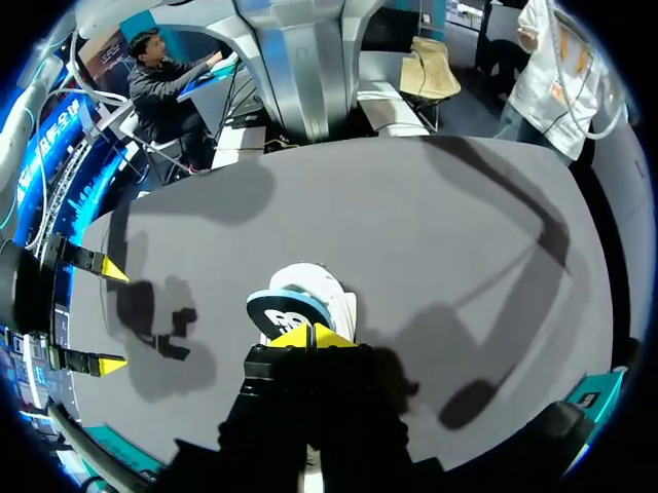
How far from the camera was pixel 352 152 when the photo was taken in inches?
14.23

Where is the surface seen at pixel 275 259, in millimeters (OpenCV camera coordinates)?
(-66, 19, 298)

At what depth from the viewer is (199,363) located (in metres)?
0.246

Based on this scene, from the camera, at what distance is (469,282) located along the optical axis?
0.250m

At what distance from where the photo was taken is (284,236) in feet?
1.018

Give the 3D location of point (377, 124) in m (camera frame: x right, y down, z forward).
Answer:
(0.204, -0.445, 0.692)

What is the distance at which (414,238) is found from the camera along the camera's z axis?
28.6 cm

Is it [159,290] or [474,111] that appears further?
[474,111]

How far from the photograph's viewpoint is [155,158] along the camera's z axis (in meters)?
1.494

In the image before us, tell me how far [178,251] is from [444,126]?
1.842m

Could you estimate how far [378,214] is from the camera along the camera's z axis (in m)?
0.307

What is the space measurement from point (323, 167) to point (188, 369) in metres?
0.393

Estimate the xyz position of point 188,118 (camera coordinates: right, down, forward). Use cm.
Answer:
(-77.0, -73.5, 92.0)

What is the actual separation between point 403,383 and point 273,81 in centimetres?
76.6

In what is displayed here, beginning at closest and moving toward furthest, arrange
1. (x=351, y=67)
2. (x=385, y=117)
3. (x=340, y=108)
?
(x=351, y=67), (x=340, y=108), (x=385, y=117)

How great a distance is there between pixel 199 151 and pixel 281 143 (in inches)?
33.86

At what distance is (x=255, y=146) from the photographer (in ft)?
2.336

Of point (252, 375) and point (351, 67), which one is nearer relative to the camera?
point (252, 375)

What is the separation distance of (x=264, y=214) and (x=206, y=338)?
210 mm

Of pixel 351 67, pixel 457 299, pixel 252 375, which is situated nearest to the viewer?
pixel 252 375

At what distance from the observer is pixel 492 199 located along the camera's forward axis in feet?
0.966

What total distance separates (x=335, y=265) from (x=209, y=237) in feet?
0.694
